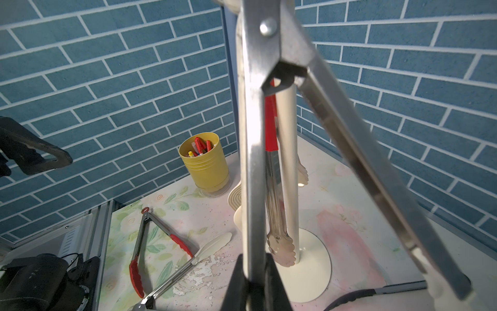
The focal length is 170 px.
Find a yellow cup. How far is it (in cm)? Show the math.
Position in the image: (207, 166)
Endpoints: (188, 171), (225, 159)
Size in pixels = √((225 − 188)² + (171 − 159)²) = 39 px
Real size ≈ 10.6 cm
Distance = focal length × real size / size in pixels = 170 × 10.6 / 39 = 46.2 cm
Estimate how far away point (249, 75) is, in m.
0.065
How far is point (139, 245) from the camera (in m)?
0.459
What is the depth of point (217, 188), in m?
0.532
